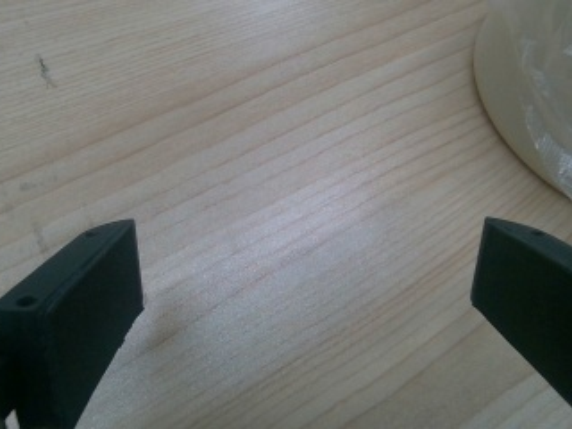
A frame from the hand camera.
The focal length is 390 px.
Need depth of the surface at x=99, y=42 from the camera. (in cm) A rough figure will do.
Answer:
16
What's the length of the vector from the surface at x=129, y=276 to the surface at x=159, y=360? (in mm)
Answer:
41
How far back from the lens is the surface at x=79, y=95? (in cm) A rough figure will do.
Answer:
15
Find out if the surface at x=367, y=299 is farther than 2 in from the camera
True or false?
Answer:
true
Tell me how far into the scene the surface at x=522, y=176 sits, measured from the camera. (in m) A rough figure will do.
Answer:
0.16
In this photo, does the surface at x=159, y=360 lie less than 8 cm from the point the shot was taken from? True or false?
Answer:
false
